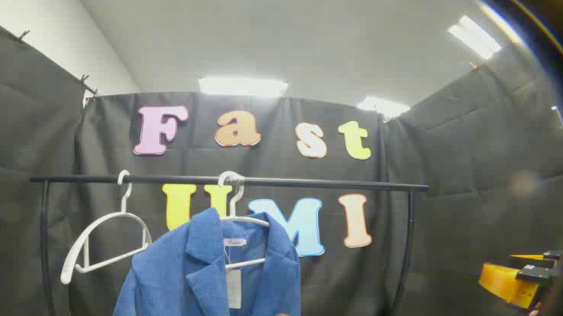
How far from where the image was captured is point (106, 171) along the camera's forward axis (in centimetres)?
100.3

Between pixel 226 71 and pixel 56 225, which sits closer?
pixel 56 225

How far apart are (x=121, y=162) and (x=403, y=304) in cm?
163.7

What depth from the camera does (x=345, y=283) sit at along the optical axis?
42.45 inches

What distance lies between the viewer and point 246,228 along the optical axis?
1.635 feet

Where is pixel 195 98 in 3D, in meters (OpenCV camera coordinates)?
(-0.468, -0.403, 1.295)

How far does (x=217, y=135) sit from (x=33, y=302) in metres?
1.333

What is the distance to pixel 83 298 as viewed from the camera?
673 millimetres

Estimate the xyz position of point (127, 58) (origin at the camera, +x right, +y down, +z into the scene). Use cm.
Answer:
(-161.2, -141.3, 217.2)

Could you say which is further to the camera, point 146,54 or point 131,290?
point 146,54

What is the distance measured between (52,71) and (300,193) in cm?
159.7

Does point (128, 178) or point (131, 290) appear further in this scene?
point (128, 178)

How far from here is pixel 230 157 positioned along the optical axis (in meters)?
1.223

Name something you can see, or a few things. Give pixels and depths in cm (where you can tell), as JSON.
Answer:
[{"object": "empty white hanger", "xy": [104, 238]}, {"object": "black rail", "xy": [229, 181], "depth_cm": 46.7}, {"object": "blue jacket", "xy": [207, 315], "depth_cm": 29.4}]

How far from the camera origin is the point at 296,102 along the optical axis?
145.3 centimetres

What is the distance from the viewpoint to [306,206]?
1188 millimetres

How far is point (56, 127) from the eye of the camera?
33.77 inches

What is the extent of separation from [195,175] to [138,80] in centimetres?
226.4
